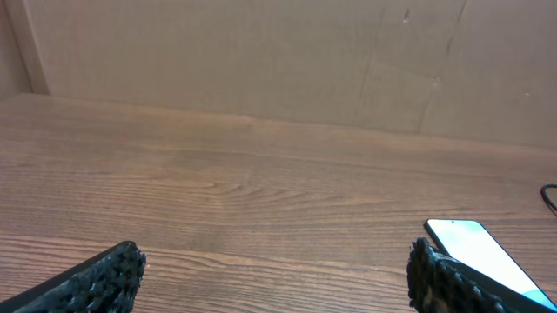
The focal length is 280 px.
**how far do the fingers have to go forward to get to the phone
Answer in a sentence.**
The gripper's remaining advance to be level with the phone is 7.6 inches.

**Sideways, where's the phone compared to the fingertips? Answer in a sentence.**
The left/right gap between the gripper fingers and the phone measures 8.8 inches right.

